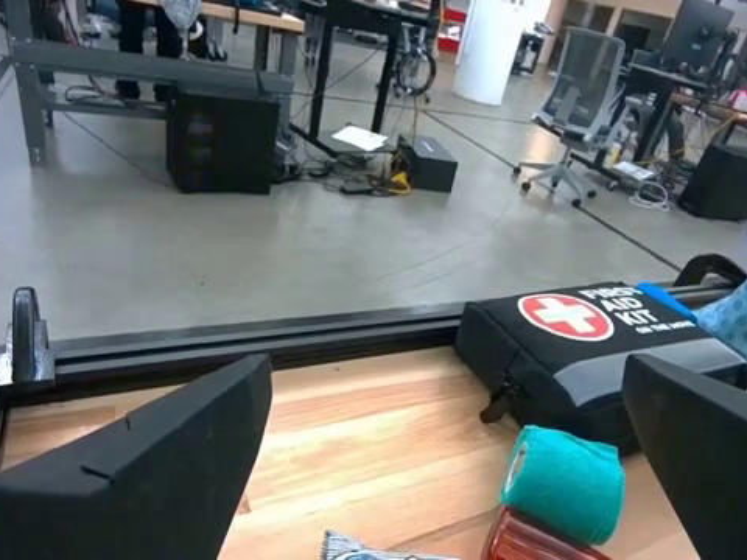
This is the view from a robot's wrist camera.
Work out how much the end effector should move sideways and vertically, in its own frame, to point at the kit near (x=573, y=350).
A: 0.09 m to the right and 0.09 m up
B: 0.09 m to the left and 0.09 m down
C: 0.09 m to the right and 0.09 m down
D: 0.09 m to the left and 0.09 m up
C: 0.09 m to the right and 0.09 m down

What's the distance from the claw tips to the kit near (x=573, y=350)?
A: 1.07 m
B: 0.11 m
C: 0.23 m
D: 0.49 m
C: 0.23 m

